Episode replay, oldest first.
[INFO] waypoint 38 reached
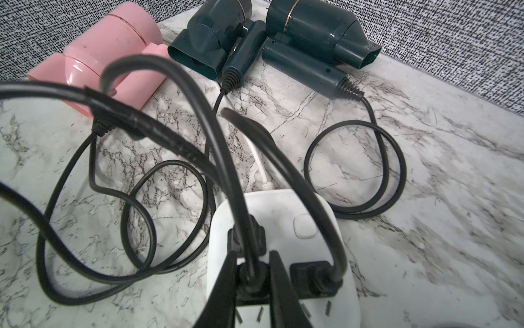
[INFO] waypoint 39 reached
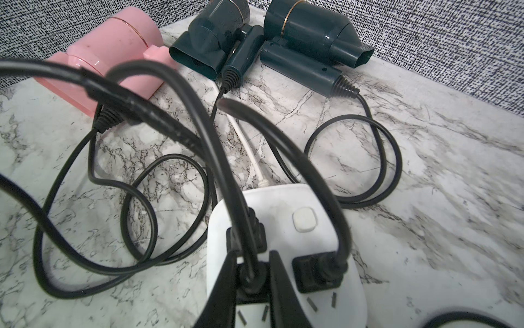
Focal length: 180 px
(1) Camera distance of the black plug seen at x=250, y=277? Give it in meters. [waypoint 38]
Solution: 0.079
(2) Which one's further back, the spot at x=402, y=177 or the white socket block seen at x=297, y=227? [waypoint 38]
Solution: spot at x=402, y=177
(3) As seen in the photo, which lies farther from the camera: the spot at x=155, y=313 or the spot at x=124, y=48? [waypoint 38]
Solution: spot at x=124, y=48
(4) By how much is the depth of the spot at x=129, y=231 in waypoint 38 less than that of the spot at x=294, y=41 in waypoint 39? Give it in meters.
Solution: 0.098
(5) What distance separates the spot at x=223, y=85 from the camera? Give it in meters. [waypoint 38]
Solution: 0.228
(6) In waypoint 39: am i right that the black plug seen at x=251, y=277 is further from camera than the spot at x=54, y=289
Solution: no
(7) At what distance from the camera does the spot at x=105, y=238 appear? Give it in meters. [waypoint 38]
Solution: 0.163
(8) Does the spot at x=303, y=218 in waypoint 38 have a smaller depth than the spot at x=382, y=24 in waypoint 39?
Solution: yes
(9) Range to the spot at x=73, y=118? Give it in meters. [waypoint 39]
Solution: 0.233
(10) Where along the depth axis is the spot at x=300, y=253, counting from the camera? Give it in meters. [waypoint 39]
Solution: 0.109
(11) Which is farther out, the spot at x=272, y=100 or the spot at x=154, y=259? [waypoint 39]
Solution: spot at x=272, y=100
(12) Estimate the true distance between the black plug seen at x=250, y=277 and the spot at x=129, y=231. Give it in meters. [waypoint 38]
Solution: 0.147
